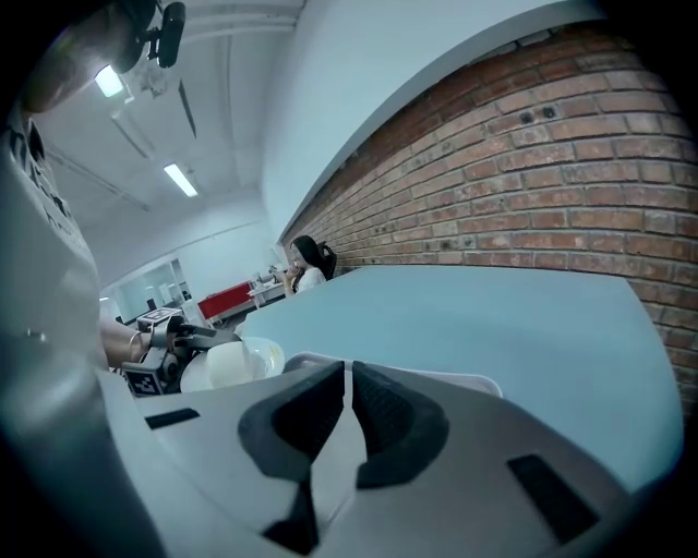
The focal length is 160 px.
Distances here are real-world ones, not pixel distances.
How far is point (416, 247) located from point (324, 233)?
3.408 feet

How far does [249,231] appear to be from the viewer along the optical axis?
3515 millimetres

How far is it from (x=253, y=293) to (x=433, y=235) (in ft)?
5.389

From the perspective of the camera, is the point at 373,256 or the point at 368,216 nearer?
the point at 368,216

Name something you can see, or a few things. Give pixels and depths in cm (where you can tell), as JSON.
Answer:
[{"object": "tray", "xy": [476, 381], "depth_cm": 14.0}, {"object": "plate", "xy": [268, 356]}]

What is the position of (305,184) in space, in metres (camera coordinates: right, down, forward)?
(-0.335, -0.770, 1.192)

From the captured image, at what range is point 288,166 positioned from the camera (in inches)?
53.87

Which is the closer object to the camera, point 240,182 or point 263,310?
point 263,310

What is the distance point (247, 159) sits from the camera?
2.426 m

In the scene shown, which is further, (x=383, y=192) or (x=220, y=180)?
(x=220, y=180)

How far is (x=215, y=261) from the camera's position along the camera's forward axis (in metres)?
3.219

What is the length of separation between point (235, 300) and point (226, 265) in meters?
0.974

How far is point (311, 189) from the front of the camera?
1157 millimetres

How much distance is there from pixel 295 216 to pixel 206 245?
2.908m

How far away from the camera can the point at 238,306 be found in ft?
11.960

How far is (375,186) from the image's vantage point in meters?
0.800

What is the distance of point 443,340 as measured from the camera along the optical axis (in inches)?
10.00

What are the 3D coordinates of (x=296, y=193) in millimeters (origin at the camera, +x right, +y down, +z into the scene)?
(-498, -842, 1443)
